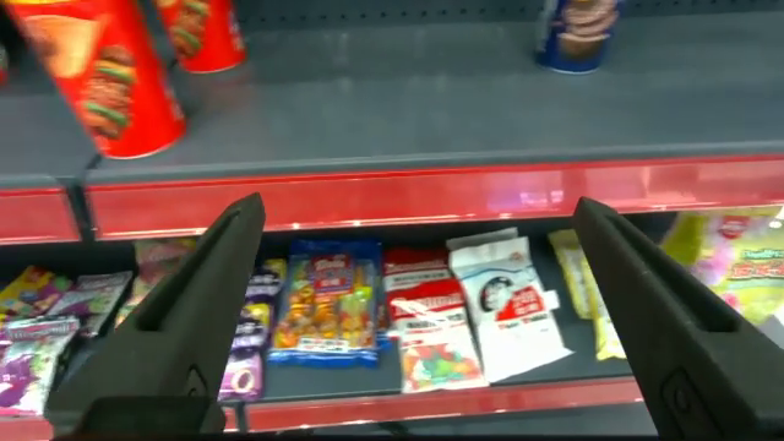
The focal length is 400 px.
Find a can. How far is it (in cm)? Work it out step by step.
Pixel: (91, 42)
Opposite edges: (60, 89), (147, 34)
Size in the image = √((147 − 60)² + (89 − 34)²) = 103 px
True size ≈ 6.9 cm
Depth = focal length × true size ÷ size in the image = 400 × 6.9 ÷ 103 = 26.8 cm
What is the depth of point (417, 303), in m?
0.65
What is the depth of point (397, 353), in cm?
62.1
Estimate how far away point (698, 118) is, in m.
0.33
